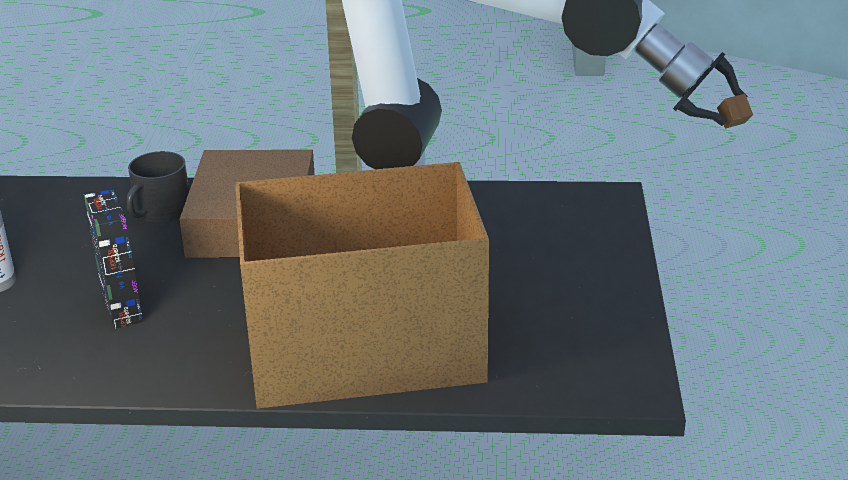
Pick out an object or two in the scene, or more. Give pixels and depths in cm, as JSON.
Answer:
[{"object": "mug", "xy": [157, 186], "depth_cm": 197.4}]

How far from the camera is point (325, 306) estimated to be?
1550 millimetres

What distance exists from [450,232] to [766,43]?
2663 millimetres

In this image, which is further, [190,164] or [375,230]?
[190,164]

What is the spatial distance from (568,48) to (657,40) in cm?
257.0

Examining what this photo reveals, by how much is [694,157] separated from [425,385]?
7.076 feet

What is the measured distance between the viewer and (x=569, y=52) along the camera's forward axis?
424.2 cm

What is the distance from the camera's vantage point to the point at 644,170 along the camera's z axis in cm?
355.1

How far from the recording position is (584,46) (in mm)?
1744

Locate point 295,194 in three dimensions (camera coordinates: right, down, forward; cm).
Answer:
(-17.1, -6.0, 168.5)

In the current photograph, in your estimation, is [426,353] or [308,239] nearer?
[426,353]

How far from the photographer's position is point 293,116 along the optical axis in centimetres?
387.6

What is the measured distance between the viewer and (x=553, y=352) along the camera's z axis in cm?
170.5

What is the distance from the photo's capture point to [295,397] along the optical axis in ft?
5.305

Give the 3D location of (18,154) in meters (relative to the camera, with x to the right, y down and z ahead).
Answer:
(-1.184, -0.250, 3.699)

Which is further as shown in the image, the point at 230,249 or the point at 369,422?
the point at 230,249

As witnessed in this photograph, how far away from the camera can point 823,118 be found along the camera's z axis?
12.468 ft

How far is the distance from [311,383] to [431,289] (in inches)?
7.89
